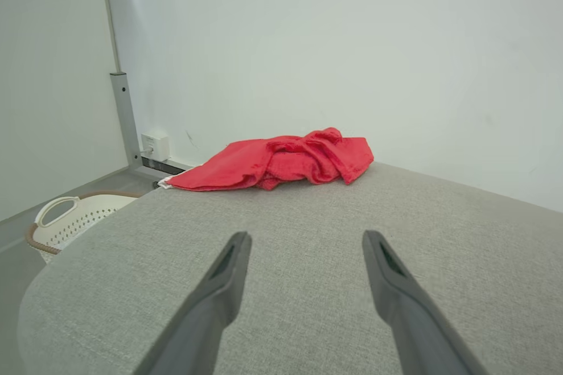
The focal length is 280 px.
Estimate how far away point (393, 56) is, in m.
0.649
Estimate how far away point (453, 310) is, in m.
0.229
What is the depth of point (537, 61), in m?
0.557
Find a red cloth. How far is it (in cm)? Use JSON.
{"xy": [319, 157], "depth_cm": 36.8}
